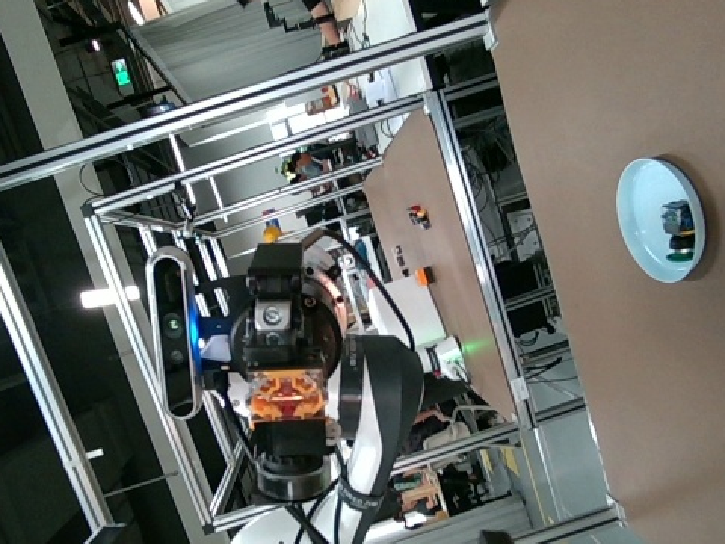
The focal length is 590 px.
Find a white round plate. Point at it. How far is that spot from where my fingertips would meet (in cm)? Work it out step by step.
Where the fingertips would meet: pixel (309, 543), depth ≈ 16.4 cm
White round plate: pixel (651, 183), depth ≈ 83.2 cm
Ahead = object depth - fingertip depth = 83.2 - 16.4 = 66.8 cm
Right of the fingertips ≈ 44.6 cm
Down from the fingertips ≈ -27.0 cm
Straight-line distance = √(ahead² + right² + down²) = √(66.8² + 44.6² + (-27.0)²) = 84.7 cm
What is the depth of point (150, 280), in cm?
39.0
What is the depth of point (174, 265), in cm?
39.6
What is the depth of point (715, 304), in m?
0.80
